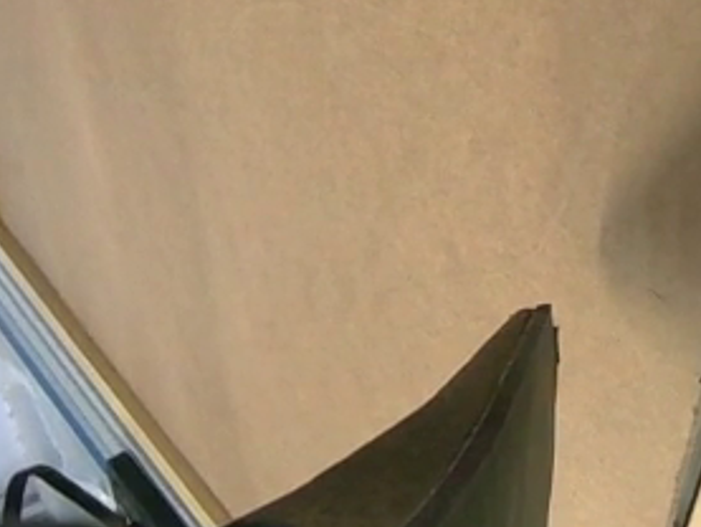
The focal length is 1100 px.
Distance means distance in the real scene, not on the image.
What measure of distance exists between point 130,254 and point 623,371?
25.3 centimetres

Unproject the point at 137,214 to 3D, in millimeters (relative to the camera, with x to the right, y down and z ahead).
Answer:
(-64, -16, 371)

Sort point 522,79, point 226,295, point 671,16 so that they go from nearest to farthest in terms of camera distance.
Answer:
point 671,16 < point 522,79 < point 226,295

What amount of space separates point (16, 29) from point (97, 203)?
65 millimetres

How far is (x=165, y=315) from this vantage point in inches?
15.50

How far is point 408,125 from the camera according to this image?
201 mm

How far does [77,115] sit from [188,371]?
0.302ft

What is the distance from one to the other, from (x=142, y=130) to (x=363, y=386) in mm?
110

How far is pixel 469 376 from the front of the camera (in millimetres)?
115

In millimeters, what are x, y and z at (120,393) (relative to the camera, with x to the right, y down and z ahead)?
(-88, 51, 480)

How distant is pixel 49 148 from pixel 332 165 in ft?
0.737

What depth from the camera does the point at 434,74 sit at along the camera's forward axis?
0.615 ft

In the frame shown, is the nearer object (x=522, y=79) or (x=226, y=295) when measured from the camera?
(x=522, y=79)

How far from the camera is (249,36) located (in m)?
0.244

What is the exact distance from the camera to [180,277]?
360 mm

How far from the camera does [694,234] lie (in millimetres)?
145

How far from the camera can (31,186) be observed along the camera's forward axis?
0.489m

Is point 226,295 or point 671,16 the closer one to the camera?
point 671,16

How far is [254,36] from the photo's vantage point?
0.243m

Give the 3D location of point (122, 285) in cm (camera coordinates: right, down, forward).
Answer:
(-7.8, 0.7, 42.5)

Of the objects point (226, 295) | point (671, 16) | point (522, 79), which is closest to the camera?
point (671, 16)

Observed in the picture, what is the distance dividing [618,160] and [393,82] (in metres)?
0.058
